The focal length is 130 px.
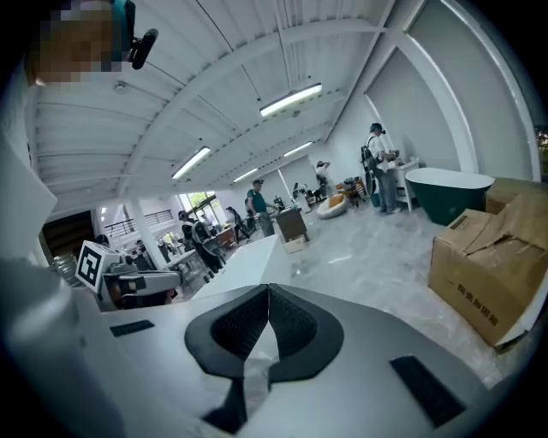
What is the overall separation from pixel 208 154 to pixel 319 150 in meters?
4.264

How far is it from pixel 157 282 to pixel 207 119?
277.9 centimetres

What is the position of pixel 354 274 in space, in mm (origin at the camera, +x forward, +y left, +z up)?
(1256, -945, -631)

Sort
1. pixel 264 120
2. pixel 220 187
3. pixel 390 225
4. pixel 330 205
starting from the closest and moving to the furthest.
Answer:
pixel 390 225, pixel 264 120, pixel 330 205, pixel 220 187

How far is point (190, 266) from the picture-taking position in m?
3.094

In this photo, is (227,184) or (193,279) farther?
(227,184)

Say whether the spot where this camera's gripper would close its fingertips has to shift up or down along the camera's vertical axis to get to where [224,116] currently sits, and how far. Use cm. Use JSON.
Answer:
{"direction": "up", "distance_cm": 202.3}

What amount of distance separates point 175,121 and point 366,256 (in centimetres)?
347.3

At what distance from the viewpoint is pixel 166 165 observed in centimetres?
244.5

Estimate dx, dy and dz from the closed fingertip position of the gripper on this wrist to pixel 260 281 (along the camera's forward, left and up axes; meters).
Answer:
(0.857, 0.079, -0.441)

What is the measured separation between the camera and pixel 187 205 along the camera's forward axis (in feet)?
16.152

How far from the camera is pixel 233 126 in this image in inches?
95.94

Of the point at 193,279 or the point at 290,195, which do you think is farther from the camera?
the point at 290,195

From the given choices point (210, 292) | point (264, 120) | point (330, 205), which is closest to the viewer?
point (210, 292)

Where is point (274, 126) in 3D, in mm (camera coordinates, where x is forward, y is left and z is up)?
(2979, -73, 2439)

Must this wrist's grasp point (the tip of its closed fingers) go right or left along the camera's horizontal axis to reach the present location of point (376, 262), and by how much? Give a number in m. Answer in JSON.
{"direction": "right", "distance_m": 1.237}

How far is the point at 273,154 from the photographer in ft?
15.461

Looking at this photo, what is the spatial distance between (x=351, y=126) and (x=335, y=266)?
4.070 meters

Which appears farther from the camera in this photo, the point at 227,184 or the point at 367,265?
the point at 227,184

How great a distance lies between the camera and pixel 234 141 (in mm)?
3012

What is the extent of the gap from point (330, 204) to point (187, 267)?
4.537 meters

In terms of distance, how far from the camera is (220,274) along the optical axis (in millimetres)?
1419

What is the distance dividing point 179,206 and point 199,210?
1.036m

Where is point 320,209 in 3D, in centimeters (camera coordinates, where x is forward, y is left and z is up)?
(388.4, -152.9, 29.9)

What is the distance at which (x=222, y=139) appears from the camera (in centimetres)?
274.6

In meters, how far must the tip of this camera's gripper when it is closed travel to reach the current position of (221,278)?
1.424

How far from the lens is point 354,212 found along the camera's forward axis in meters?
2.999
